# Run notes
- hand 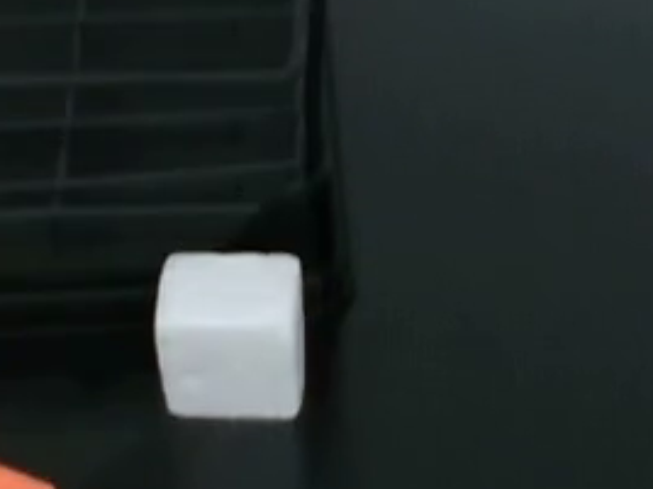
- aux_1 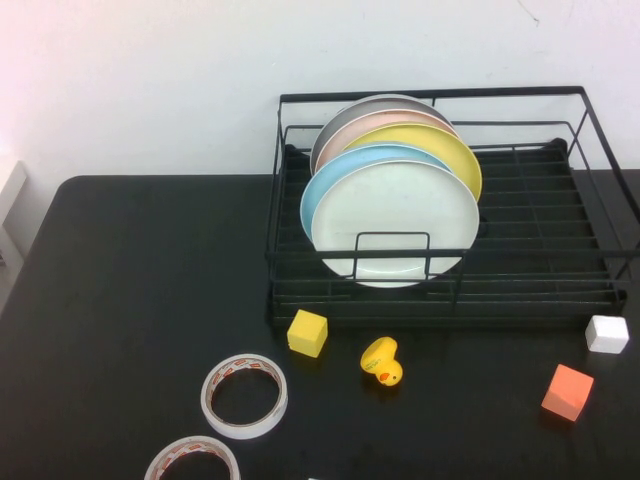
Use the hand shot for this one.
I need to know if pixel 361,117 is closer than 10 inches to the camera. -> Nope.
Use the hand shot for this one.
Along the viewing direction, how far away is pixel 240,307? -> 15.1 inches.
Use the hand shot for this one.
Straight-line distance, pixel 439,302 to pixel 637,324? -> 2.2 inches.
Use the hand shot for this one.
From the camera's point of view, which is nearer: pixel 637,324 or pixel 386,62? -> Pixel 637,324.
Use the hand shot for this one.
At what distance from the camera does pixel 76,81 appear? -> 18.8 inches.
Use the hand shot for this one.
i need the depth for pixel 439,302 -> 16.7 inches.
